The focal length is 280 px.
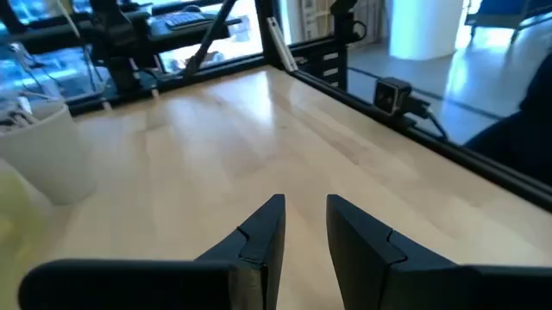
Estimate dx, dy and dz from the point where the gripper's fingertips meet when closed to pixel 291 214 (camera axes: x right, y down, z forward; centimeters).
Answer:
(0.3, 3.9, 17.6)

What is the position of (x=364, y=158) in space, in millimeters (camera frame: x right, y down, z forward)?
(107, 1, 347)

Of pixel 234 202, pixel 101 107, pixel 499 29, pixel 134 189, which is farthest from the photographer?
pixel 499 29

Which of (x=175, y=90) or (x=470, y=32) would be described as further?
(x=470, y=32)

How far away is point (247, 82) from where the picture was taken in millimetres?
658

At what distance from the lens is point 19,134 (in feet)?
0.934

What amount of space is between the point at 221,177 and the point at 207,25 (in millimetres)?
938

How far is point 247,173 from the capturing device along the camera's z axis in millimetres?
355

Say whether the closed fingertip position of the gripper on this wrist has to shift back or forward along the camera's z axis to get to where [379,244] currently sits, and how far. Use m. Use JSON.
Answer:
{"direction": "back", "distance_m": 0.043}

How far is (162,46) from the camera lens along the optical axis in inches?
41.86

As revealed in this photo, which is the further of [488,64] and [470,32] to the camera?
[470,32]

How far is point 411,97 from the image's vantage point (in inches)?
14.72

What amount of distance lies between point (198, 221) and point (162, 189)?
89mm

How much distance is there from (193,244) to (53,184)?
20.4cm

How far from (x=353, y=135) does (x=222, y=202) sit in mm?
205

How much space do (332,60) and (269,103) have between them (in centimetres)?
38.4

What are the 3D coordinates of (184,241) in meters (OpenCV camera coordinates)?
(-0.093, 0.082, 0.274)

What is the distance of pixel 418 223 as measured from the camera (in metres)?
0.254

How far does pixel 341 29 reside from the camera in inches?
31.93

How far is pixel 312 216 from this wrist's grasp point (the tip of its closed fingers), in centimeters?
17.6

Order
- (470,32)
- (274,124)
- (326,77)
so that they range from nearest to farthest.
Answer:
(274,124)
(326,77)
(470,32)

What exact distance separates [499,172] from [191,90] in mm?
605

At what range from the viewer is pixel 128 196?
1.137 feet

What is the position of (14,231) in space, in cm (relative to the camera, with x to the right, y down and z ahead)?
(-29.2, 8.1, 30.5)

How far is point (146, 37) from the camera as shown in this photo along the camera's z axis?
3.409 ft

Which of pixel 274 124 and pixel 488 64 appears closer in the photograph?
pixel 274 124

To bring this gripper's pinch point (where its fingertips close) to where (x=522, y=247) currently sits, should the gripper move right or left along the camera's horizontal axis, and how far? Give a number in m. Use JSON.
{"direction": "right", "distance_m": 0.185}
